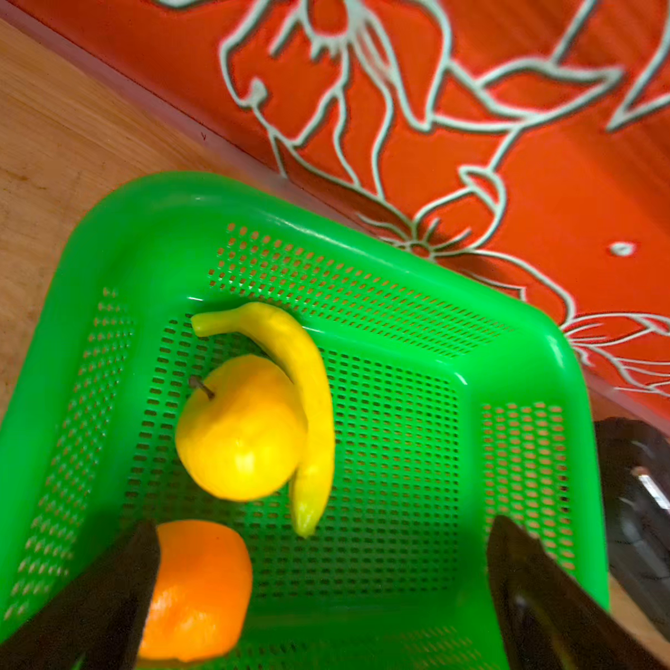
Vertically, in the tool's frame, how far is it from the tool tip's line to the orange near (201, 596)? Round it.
Down 10 cm
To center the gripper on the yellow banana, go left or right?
Left
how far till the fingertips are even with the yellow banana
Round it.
18 cm
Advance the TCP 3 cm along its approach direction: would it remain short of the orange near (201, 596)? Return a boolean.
True
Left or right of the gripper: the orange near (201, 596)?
Left
